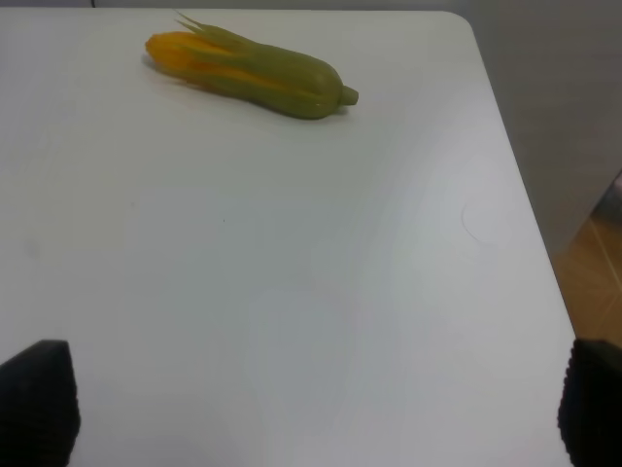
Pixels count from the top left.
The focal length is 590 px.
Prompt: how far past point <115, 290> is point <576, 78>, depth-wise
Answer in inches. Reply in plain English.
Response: Point <576, 78> sits 15.5 inches further back.

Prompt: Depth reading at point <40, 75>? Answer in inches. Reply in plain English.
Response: 21.8 inches from the camera.

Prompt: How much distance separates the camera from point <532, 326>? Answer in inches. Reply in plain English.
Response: Around 15.5 inches.

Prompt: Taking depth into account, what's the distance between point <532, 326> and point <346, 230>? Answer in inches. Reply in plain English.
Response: Around 5.7 inches, point to point.

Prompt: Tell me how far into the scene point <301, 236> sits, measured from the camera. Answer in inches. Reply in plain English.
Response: Estimated at 17.3 inches.

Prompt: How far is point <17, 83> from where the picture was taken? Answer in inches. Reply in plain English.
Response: The camera is 21.5 inches from point <17, 83>.

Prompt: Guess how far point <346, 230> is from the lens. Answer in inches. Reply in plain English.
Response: Around 17.5 inches.

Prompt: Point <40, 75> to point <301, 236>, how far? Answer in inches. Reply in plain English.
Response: Just about 12.2 inches.

